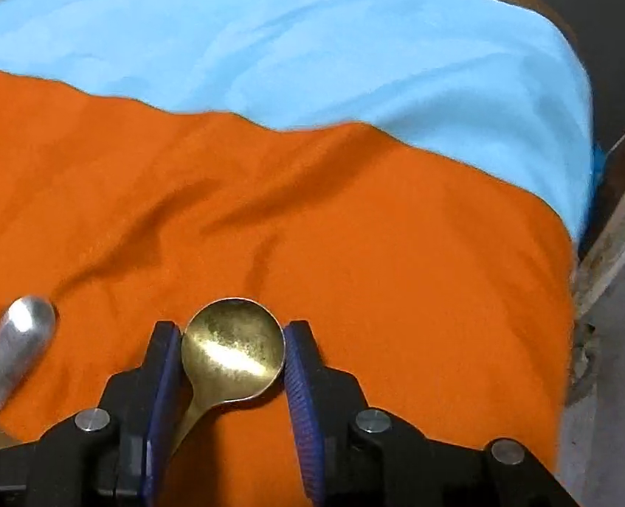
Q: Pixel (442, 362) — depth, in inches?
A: Approximately 5.0 in
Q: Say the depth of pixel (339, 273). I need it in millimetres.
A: Approximately 146 mm
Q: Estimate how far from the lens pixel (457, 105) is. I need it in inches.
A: Approximately 7.4 in
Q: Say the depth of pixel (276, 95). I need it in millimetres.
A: Approximately 198 mm
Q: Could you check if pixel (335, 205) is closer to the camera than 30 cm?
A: Yes
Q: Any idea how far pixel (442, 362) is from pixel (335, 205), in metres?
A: Approximately 0.068 m
